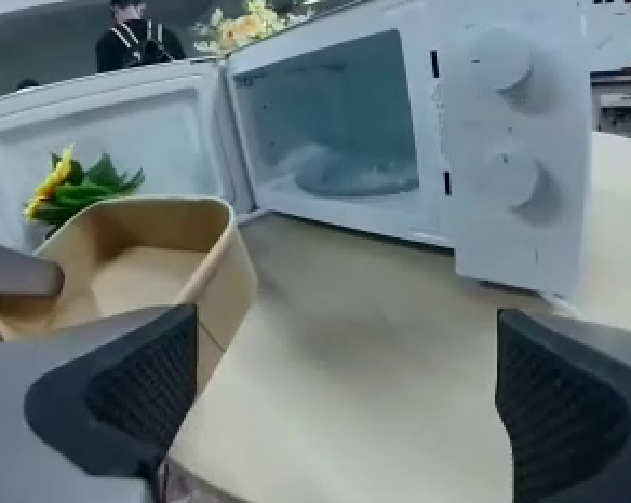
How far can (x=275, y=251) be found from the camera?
0.409 meters

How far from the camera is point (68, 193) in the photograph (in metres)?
0.280

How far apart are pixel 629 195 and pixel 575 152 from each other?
10.81 inches

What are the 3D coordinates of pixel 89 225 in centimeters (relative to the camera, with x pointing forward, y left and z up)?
(22.4, 16.9, 1.1)

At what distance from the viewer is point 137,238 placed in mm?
228

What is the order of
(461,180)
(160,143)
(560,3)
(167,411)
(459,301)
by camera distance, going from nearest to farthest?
1. (167,411)
2. (560,3)
3. (461,180)
4. (459,301)
5. (160,143)

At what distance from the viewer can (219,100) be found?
1.363 feet

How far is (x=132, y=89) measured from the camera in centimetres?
34.5

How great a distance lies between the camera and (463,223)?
0.239m

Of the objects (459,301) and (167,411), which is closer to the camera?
(167,411)

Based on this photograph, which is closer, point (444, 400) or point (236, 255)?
point (236, 255)

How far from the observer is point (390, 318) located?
266mm

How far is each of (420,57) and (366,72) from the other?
355 mm

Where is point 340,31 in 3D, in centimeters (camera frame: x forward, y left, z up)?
(25.7, -2.2, 20.3)

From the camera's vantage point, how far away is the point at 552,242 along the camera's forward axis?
196mm

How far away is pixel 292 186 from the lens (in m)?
0.463

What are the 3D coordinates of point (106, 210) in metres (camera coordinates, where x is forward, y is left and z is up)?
(0.224, 0.155, 0.023)

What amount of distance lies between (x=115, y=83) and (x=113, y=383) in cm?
40.8

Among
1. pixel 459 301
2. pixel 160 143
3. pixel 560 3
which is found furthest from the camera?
pixel 160 143

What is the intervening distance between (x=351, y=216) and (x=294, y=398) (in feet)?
0.704

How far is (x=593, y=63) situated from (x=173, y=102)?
4.635 ft

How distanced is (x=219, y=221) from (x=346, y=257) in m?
0.204

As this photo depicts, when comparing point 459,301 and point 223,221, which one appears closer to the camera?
point 223,221
